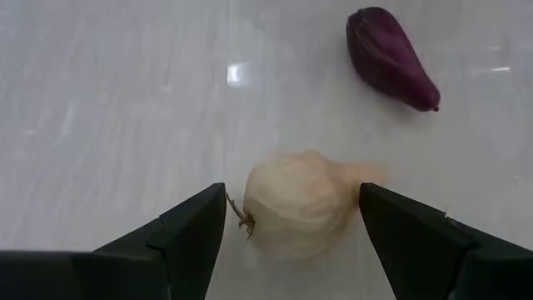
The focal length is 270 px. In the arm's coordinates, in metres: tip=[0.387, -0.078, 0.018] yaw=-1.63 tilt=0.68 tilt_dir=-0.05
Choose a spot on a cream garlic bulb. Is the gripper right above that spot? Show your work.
Cream garlic bulb: pixel (297, 205)
Going straight down, the gripper lands at: (293, 199)
Error right in the image ~ 0.000 m
Error up in the image ~ -0.004 m
Image right, in the arm's axes = (cos(yaw), sin(yaw)) = (cos(-1.63), sin(-1.63)) = (-0.059, -0.998)
Image up, in the arm's axes = (-sin(yaw), cos(yaw)) = (0.998, -0.059)
Move = error right * image right + error up * image up = 0.000 * (-0.059, -0.998) + (-0.004) * (0.998, -0.059) = (-0.004, 0.000) m
Target = tip + move = (0.387, -0.078) + (-0.004, 0.000) = (0.383, -0.078) m
Length of the move = sqrt((-0.004)**2 + 0.000**2) = 0.004 m
Lined up (within 0.02 m)? 0.004 < 0.02, so yes
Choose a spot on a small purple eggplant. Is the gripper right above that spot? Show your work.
Small purple eggplant: pixel (391, 57)
Going straight down, the gripper lands at: (293, 199)
Error right in the image ~ 0.045 m
Error up in the image ~ 0.063 m
Image right, in the arm's axes = (cos(yaw), sin(yaw)) = (cos(-1.63), sin(-1.63)) = (-0.059, -0.998)
Image up, in the arm's axes = (-sin(yaw), cos(yaw)) = (0.998, -0.059)
Move = error right * image right + error up * image up = 0.045 * (-0.059, -0.998) + 0.063 * (0.998, -0.059) = (0.060, -0.049) m
Target = tip + move = (0.387, -0.078) + (0.060, -0.049) = (0.447, -0.127) m
Length of the move = sqrt(0.060**2 + (-0.049)**2) = 0.077 m
Lined up (within 0.02 m)? 0.077 >= 0.02, so no
